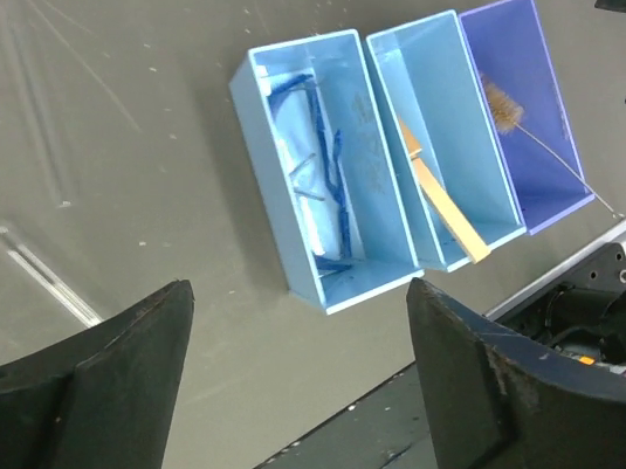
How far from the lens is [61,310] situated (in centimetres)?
29.7

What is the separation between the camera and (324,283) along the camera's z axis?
337 millimetres

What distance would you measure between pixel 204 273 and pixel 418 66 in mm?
233

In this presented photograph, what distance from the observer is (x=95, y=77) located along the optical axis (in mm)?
300

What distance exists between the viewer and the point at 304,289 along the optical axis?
313 mm

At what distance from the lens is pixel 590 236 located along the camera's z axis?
0.474 m

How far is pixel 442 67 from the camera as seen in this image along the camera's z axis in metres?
0.345

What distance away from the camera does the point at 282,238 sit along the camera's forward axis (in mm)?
330

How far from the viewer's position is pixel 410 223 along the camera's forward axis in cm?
33.3

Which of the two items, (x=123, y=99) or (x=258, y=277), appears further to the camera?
(x=258, y=277)

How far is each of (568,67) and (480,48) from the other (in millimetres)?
132

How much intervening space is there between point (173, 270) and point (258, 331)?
0.079 metres

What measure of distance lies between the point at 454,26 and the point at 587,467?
31.8 centimetres

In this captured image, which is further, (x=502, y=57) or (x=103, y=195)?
(x=502, y=57)

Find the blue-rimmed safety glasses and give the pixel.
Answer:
(313, 180)

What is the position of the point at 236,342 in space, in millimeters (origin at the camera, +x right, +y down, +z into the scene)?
(-57, 81, 342)

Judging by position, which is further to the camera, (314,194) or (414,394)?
(414,394)

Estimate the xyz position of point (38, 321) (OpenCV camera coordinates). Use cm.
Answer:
(-18.1, 5.7, 29.2)
